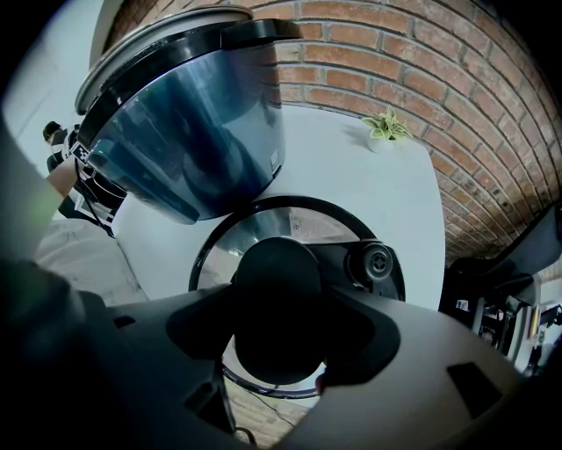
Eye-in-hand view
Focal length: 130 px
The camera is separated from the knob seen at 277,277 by 0.09 m.
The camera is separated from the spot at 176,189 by 0.11 m.
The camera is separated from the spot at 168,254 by 0.17 m.
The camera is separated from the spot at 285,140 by 0.24 m.
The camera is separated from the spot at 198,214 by 0.15 m.
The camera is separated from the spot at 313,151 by 0.23 m.
